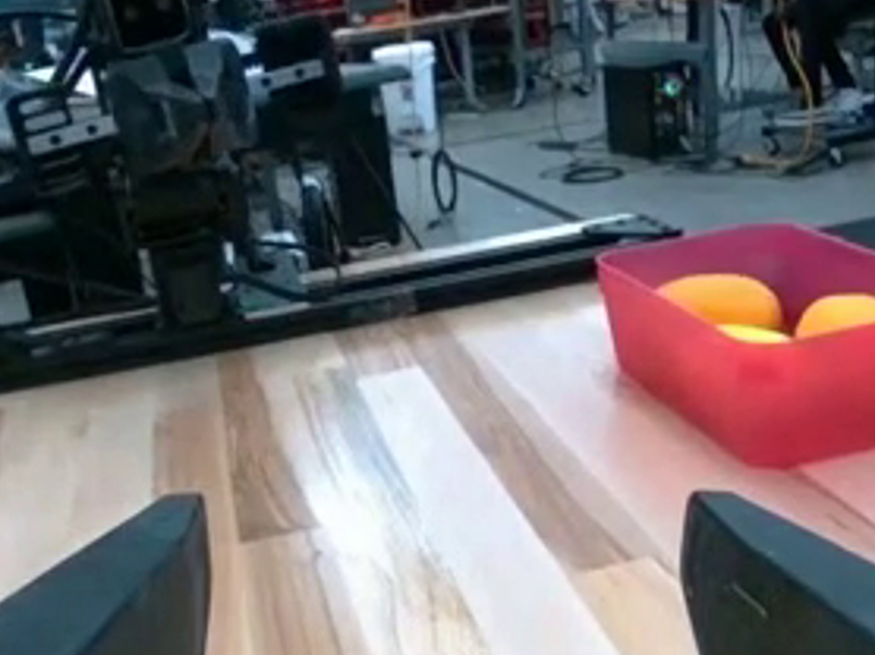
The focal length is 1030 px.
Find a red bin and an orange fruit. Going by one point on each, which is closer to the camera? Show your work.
Red bin: at (848, 392), depth ≈ 46.8 cm
Orange fruit: at (750, 300), depth ≈ 57.4 cm
Depths: 46.8 < 57.4
Answer: red bin
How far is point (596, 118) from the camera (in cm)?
538.2
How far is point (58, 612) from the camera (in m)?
0.078
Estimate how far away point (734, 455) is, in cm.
50.0
